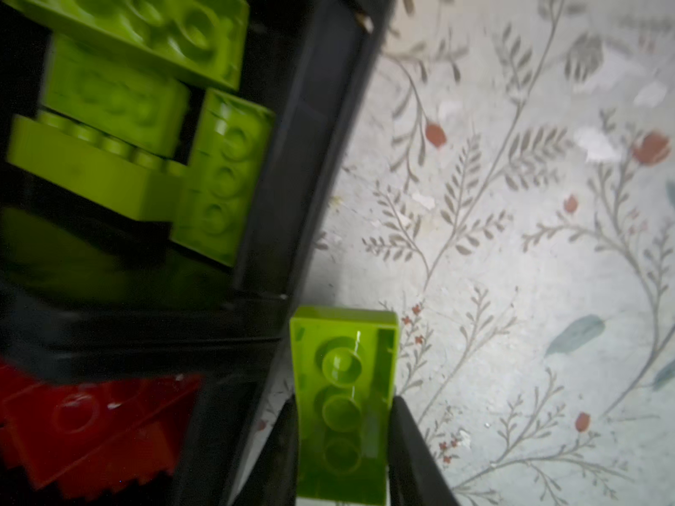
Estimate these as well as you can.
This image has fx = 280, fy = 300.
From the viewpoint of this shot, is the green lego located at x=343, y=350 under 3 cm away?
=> No.
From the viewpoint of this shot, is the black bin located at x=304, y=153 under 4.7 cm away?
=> No.
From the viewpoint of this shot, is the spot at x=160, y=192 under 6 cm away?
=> No.
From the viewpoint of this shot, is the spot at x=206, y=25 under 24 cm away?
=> Yes.
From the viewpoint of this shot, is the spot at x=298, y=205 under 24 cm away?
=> Yes.
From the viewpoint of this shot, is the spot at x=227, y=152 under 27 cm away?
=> Yes.
